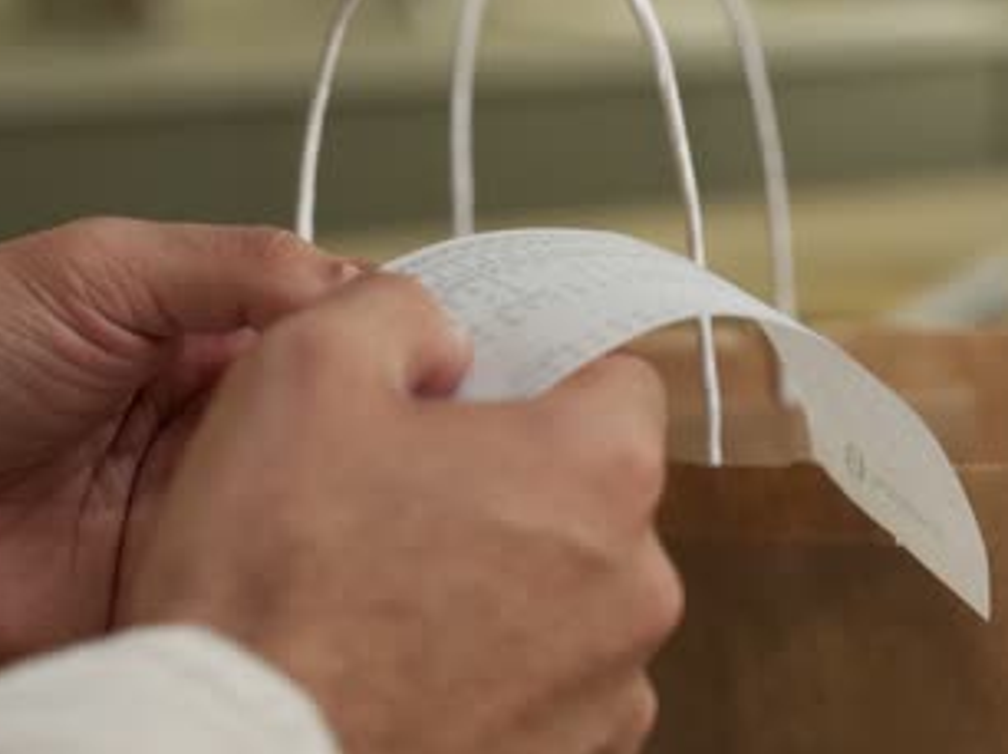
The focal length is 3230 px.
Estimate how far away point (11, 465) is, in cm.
75.4
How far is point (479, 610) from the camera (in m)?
0.590
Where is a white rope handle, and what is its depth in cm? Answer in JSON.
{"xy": [647, 31], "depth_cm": 73.8}
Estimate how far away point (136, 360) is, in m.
0.723
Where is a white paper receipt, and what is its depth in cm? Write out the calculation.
Location: (653, 291)
Endpoints: (436, 245), (983, 541)
Apparent span = sqrt((983 - 436)^2 + (541 - 245)^2) = 622 px
Real span: about 12.6 cm
Depth = focal length * real span / apparent span = 3230 * 12.6 / 622 = 65.4 cm
